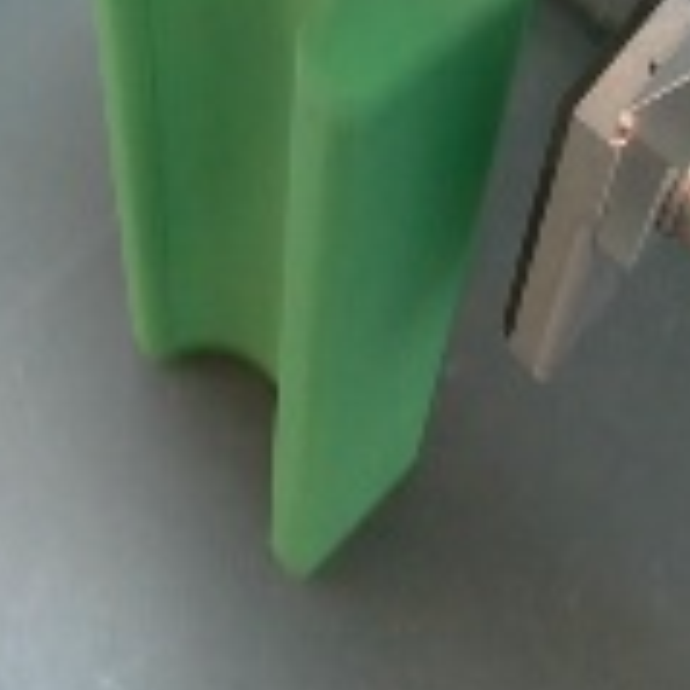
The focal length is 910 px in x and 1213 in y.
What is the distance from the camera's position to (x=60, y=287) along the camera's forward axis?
8.04 inches

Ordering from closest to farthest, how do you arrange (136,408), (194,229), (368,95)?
(368,95) < (194,229) < (136,408)

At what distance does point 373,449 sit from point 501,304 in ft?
0.194

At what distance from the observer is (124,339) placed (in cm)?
20.0

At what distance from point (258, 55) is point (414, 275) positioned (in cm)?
3.6

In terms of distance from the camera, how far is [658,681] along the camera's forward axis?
0.181 metres

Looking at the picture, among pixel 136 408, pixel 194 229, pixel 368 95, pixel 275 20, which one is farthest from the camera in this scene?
pixel 136 408

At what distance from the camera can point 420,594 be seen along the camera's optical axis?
18.3 centimetres

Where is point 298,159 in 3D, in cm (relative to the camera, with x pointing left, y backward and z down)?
(0.6, -10.9, -1.7)

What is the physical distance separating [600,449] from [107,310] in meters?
0.111

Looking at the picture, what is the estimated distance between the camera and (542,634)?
182 mm

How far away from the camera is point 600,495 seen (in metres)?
0.196

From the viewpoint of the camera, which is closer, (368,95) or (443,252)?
(368,95)

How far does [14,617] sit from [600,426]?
0.125m

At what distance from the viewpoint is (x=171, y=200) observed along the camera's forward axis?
0.542 feet

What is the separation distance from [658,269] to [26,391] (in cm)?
14.8

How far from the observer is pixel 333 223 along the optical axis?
11.2cm

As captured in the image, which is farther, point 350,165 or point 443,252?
point 443,252

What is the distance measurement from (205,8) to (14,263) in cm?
9.2

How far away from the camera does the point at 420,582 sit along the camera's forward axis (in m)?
0.184

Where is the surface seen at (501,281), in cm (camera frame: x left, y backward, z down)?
(-3.7, -21.6, -1.2)

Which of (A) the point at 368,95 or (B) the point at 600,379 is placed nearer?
(A) the point at 368,95

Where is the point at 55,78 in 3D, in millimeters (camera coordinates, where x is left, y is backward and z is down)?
(76, -230, -52)
